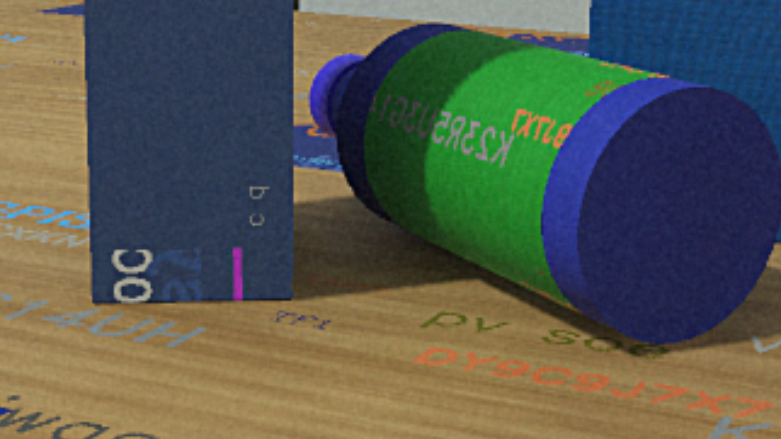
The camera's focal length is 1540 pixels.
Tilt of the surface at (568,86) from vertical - 64°
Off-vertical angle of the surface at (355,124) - 9°
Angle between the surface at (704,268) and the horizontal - 90°
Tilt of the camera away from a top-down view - 75°
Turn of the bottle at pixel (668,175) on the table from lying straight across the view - 61°
